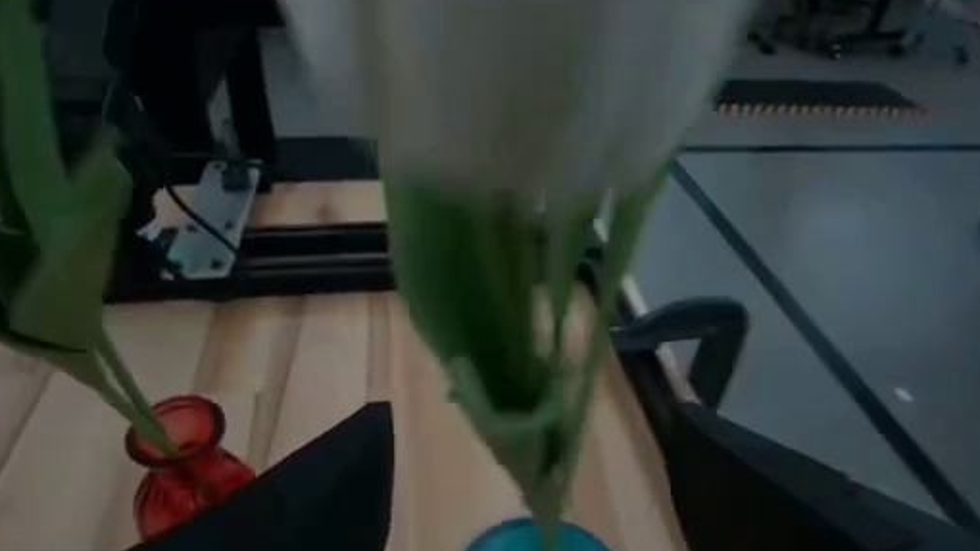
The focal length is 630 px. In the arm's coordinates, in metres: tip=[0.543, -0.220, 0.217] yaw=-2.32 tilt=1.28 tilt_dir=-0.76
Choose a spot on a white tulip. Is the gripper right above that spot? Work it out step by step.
White tulip: at (510, 89)
Spot straight below the gripper: (536, 427)
Offset right in the picture: about -0.008 m
Offset up in the picture: about 0.003 m
Picture right, in the arm's axes = (cos(yaw), sin(yaw)) = (cos(-2.32), sin(-2.32)) = (-0.681, -0.732)
Picture up, in the arm's axes = (-sin(yaw), cos(yaw)) = (0.732, -0.681)
Move = offset right * picture right + offset up * picture up = -0.008 * (-0.681, -0.732) + 0.003 * (0.732, -0.681) = (0.008, 0.004) m
Goal = tip + move = (0.543, -0.220) + (0.008, 0.004) = (0.551, -0.216) m
Distance to move = sqrt(0.008^2 + 0.004^2) = 0.009 m
Lined up (within 0.02 m)? 0.009 < 0.02, so yes
